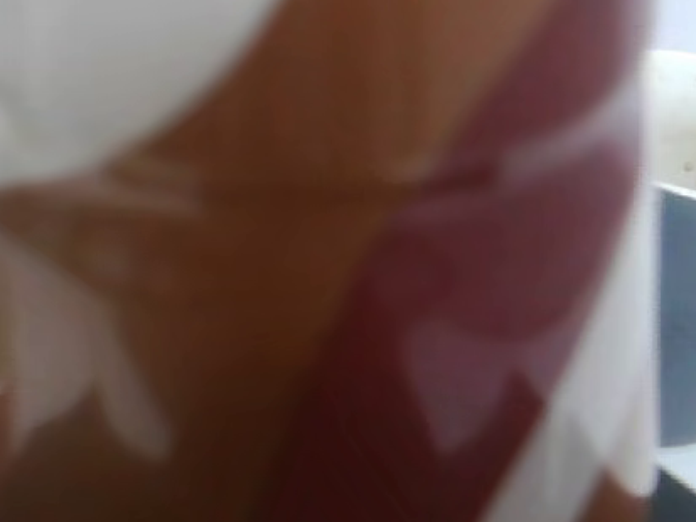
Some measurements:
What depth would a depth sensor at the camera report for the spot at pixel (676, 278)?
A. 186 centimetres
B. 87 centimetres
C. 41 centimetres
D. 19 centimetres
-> D
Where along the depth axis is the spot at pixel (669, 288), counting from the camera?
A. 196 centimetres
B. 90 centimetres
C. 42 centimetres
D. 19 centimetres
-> D
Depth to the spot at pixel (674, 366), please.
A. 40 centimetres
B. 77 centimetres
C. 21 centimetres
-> C
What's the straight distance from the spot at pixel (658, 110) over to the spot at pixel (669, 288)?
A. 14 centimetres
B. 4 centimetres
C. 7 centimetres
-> C
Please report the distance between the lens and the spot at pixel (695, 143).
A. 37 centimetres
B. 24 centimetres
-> B
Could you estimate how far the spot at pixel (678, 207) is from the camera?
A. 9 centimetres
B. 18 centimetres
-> B
